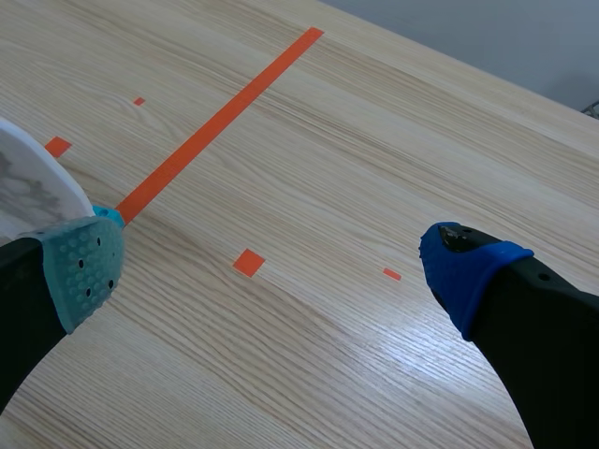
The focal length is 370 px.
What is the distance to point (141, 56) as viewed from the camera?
419mm

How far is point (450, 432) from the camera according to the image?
0.856 ft

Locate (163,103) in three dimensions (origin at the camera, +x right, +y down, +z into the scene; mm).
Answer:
(-150, -127, 385)

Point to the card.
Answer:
(33, 192)

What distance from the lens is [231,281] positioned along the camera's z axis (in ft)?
0.976

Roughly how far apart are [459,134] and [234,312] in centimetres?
31.7

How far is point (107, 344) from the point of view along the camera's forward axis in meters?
0.262

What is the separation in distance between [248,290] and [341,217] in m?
0.109

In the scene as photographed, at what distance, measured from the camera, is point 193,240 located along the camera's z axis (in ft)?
1.020

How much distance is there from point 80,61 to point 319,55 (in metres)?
0.277

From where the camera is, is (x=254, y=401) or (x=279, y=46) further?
(x=279, y=46)

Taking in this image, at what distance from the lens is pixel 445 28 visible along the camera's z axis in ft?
3.780

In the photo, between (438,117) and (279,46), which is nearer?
(438,117)

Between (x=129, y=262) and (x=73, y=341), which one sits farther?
(x=129, y=262)

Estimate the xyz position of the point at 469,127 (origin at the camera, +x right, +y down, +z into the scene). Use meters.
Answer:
(0.191, -0.111, 0.425)

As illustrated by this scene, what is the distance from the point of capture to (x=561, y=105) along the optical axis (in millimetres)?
464

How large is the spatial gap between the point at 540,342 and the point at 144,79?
1.432 feet

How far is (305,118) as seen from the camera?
40.0cm
